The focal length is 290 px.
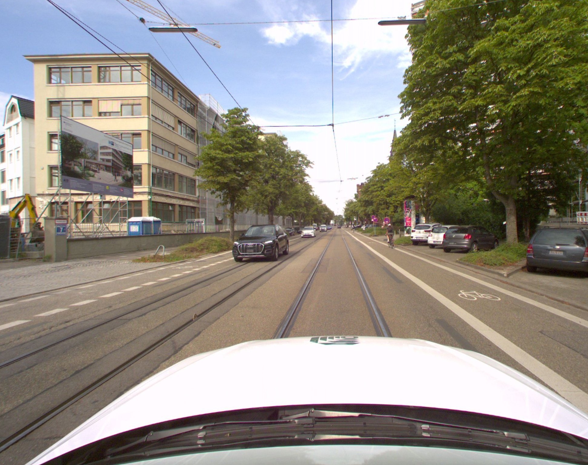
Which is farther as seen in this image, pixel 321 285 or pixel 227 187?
pixel 227 187

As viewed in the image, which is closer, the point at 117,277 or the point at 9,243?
the point at 117,277

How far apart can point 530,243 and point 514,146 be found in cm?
557

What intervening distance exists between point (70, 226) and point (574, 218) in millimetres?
38644

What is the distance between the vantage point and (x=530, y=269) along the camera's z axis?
846cm

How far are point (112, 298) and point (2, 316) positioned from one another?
1634 millimetres

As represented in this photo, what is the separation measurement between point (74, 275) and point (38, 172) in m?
34.9

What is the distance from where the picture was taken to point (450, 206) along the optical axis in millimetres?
29923

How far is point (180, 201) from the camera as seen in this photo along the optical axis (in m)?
43.1

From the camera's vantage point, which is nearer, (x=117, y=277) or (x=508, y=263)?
(x=508, y=263)

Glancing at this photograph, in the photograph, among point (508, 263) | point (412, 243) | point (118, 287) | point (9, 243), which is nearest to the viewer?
point (118, 287)

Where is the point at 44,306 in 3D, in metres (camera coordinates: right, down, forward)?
(-5.03, 1.49, 6.80)

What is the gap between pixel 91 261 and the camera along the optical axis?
15.3 m

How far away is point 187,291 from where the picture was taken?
7.52 m

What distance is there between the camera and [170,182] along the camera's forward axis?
45400 mm

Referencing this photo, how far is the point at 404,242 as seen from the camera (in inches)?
862

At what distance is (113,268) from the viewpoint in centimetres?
1294

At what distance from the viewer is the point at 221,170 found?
2241 centimetres

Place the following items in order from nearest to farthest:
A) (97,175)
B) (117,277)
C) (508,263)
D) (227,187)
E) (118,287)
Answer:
1. (118,287)
2. (508,263)
3. (117,277)
4. (97,175)
5. (227,187)

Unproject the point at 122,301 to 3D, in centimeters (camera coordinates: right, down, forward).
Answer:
(-358, 144, 686)

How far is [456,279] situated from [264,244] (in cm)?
816

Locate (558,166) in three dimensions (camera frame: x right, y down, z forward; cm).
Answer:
(1415, -347, 1398)

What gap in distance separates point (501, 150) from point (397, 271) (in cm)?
780
